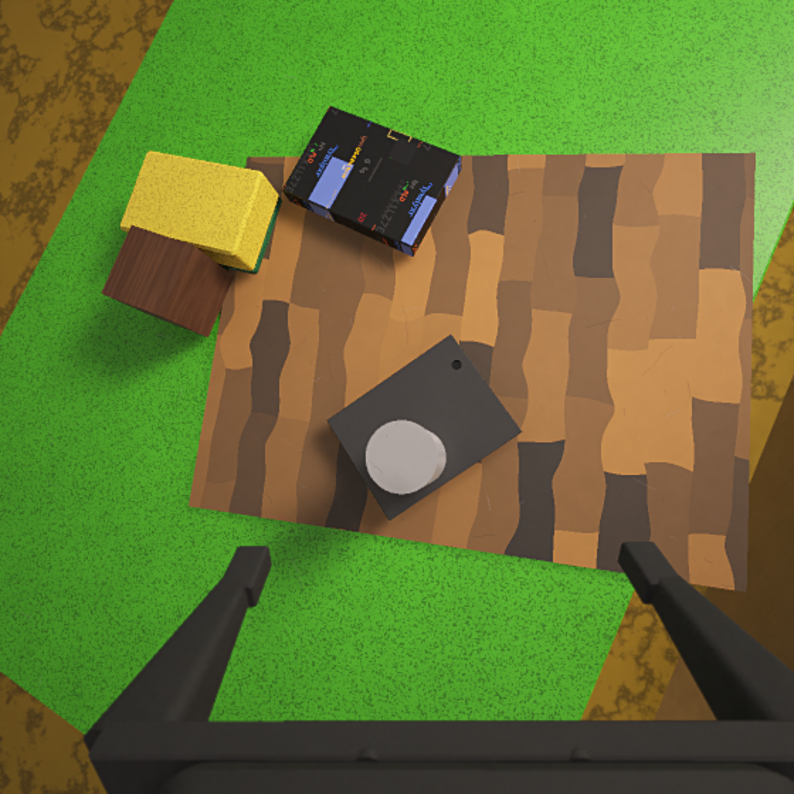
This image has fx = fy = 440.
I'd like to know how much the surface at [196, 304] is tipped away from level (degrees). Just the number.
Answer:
90
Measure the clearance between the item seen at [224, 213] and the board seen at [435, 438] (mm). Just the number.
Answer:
132
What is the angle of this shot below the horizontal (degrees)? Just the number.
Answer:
77
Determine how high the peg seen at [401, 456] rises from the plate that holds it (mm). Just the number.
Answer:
69
